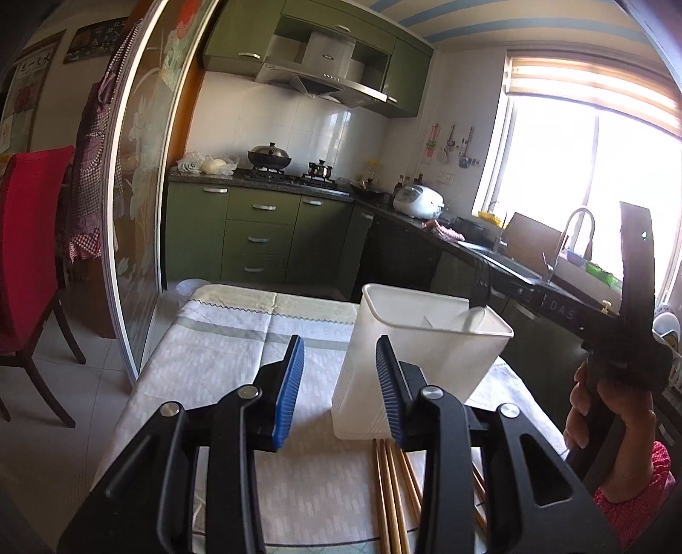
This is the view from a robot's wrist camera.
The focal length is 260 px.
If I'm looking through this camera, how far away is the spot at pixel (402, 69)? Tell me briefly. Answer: About 1.60 m from the camera.
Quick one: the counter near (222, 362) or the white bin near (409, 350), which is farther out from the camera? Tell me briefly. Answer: The counter, I'd say.
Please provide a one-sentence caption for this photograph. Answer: A gripper faces a white plastic container and wooden sticks on a cloth-covered table in a kitchen.
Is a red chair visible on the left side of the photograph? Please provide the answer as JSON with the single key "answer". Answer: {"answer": "yes"}
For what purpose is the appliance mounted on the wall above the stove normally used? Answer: Extracting cooking smoke and fumes
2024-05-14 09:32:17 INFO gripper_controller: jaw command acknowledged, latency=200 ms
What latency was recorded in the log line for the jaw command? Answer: 200 ms
